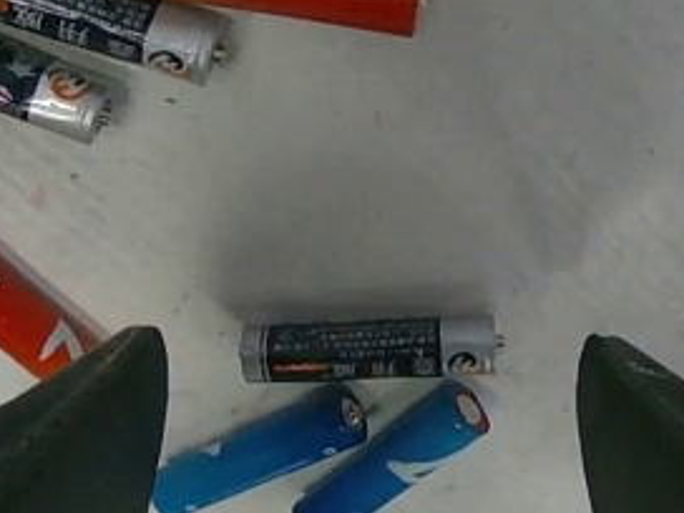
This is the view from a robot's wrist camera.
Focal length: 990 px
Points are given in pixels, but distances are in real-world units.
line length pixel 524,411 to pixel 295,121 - 6.8 cm
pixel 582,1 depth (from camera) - 13.3 cm
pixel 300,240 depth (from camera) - 16.0 cm
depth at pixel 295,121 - 14.8 cm
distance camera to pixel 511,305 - 16.3 cm
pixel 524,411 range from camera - 17.6 cm
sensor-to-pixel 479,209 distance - 15.3 cm
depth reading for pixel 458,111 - 14.4 cm
